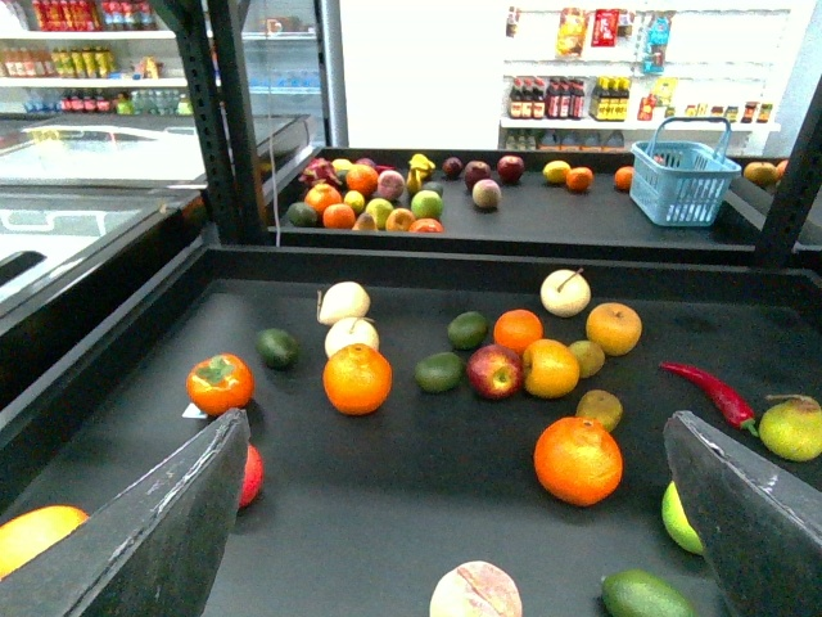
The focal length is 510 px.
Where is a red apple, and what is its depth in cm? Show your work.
Pixel: (496, 370)
Endpoints: (466, 372), (522, 372)
Size in pixels = 522 − 466 = 56 px
Physical size ≈ 8.0 cm
Depth = focal length × physical size ÷ size in pixels = 510 × 8.0 ÷ 56 = 72.9 cm
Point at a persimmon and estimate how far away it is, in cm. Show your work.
Pixel: (221, 383)
Endpoints: (189, 394), (250, 374)
Size in pixels = √((250 − 189)² + (394 − 374)²) = 64 px
Physical size ≈ 8.5 cm
Depth = focal length × physical size ÷ size in pixels = 510 × 8.5 ÷ 64 = 67.7 cm
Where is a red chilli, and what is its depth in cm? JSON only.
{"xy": [713, 392], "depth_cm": 75.0}
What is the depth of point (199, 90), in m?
0.92
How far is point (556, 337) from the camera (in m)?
0.91
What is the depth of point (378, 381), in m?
0.71
